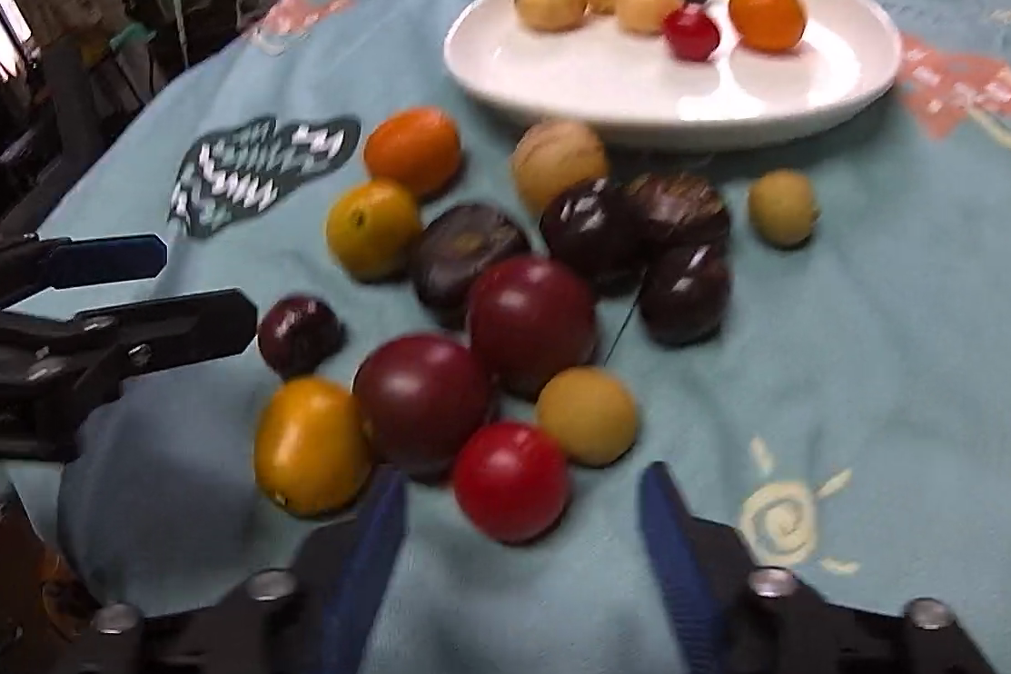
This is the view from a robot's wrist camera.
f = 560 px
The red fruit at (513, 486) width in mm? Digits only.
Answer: 30
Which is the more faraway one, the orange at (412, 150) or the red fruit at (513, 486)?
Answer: orange
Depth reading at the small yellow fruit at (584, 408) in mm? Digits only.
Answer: 146
